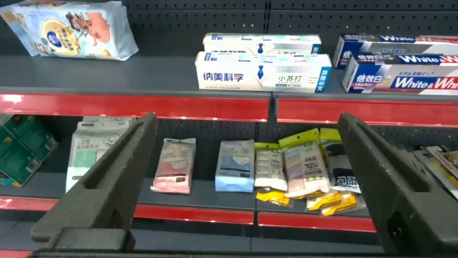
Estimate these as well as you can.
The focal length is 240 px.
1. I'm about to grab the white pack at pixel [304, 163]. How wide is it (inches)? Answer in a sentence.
The breadth of the white pack at pixel [304, 163] is about 4.6 inches.
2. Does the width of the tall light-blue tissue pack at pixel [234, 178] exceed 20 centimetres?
no
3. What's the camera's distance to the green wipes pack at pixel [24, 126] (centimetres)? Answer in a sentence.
The green wipes pack at pixel [24, 126] is at a depth of 76.7 centimetres.
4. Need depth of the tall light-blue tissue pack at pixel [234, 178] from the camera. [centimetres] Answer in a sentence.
The z-distance from the camera to the tall light-blue tissue pack at pixel [234, 178] is 72.2 centimetres.
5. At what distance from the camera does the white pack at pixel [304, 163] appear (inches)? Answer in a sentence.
From where the picture was taken, the white pack at pixel [304, 163] is about 28.6 inches away.
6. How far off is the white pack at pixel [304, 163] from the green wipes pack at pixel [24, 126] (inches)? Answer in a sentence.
The estimated distance from the white pack at pixel [304, 163] to the green wipes pack at pixel [24, 126] is 35.7 inches.
